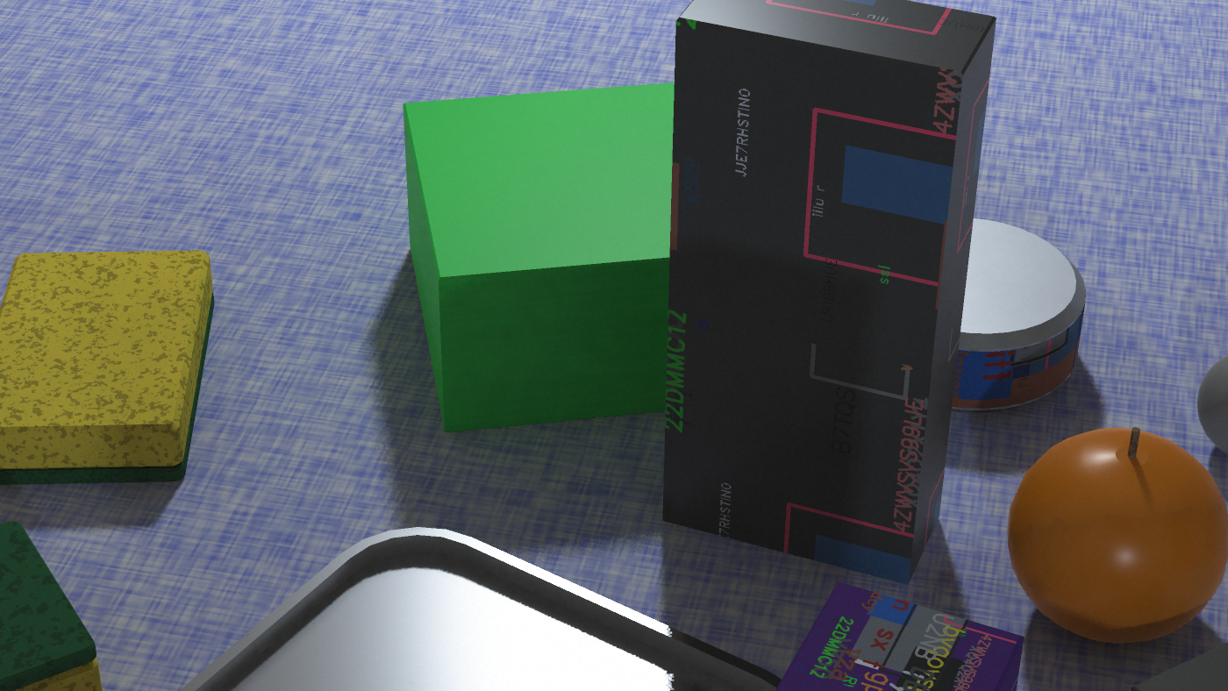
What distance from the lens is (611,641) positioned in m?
0.748

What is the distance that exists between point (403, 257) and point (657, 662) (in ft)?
0.836

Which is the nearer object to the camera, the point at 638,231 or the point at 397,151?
the point at 638,231

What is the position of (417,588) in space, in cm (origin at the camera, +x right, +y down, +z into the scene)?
(-6.4, 7.9, 76.8)

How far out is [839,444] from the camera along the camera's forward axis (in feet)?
2.473

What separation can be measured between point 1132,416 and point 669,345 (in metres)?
0.196

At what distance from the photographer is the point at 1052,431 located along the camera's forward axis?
845mm

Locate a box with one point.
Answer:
(819, 270)

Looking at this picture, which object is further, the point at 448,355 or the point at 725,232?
the point at 448,355

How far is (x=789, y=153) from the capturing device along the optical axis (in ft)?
2.301

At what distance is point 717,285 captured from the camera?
73.8 centimetres

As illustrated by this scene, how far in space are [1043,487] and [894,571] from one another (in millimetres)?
65

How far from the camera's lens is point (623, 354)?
834 mm

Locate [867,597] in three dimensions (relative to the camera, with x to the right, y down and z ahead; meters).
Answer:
(0.054, 0.054, 0.506)

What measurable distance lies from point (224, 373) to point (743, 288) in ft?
0.753

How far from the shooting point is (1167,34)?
109.3 centimetres

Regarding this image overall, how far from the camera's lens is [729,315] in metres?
0.743
